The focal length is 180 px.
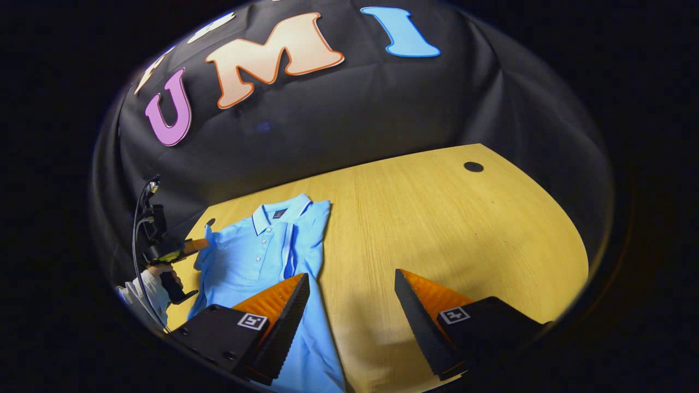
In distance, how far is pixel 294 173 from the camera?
0.505 metres

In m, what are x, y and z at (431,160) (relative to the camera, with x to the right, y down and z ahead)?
(0.218, -0.122, 0.422)

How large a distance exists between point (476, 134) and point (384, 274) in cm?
61.3

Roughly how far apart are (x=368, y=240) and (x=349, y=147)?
12.04 inches

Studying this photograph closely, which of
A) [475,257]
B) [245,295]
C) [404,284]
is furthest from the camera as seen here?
[245,295]

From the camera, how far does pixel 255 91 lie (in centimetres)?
31.1

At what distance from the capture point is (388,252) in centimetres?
24.9

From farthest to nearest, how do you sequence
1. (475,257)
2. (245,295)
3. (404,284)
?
(245,295)
(475,257)
(404,284)

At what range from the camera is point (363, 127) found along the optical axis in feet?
1.388

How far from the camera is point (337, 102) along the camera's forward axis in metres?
0.370

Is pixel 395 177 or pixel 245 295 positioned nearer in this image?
pixel 245 295

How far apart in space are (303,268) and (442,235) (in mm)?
223

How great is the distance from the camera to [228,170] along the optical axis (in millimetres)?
463

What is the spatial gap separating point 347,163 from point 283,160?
0.190 metres

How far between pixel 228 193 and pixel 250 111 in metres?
0.355

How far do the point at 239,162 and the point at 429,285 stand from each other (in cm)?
57.1

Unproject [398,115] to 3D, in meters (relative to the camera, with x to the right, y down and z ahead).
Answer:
(0.128, -0.259, 0.403)

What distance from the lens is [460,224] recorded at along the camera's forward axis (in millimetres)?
245

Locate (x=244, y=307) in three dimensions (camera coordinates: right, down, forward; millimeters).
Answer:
(-66, 75, 73)

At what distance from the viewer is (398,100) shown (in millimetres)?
373

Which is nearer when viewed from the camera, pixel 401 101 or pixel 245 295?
pixel 245 295

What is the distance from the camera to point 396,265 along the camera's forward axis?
0.744 feet

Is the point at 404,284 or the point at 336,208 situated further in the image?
the point at 336,208
